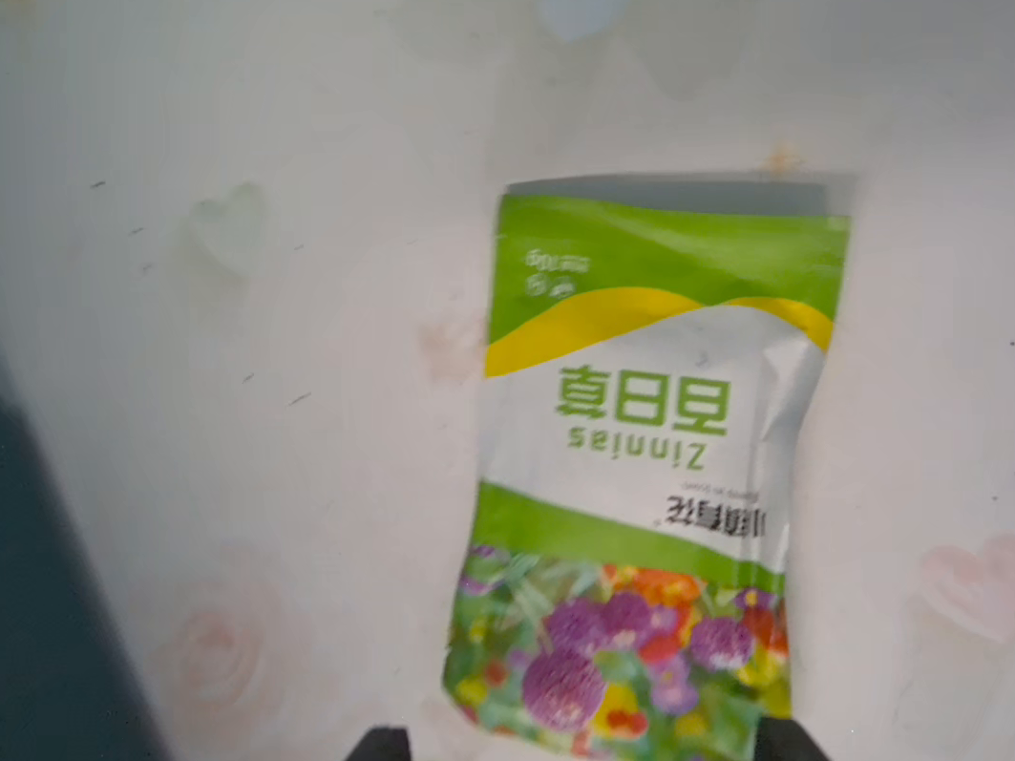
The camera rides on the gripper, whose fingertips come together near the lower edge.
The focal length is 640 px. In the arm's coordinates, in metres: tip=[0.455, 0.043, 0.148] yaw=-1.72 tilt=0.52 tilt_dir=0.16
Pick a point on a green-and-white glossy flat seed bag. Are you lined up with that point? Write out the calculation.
Green-and-white glossy flat seed bag: at (643, 502)
Where the gripper would land: (629, 547)
Gap right in the image ≈ 0.005 m
Gap up in the image ≈ 0.014 m
Image right, in the arm's axes = (cos(yaw), sin(yaw)) = (cos(-1.72), sin(-1.72)) = (-0.149, -0.989)
Image up, in the arm's axes = (-sin(yaw), cos(yaw)) = (0.989, -0.149)
Move = gap right * image right + gap up * image up = 0.005 * (-0.149, -0.989) + 0.014 * (0.989, -0.149) = (0.013, -0.007) m
Goal = tip + move = (0.455, 0.043) + (0.013, -0.007) = (0.468, 0.036) m
Distance to move = sqrt(0.013^2 + (-0.007)^2) = 0.015 m
Lined up (within 0.02 m)? 0.015 < 0.02, so yes
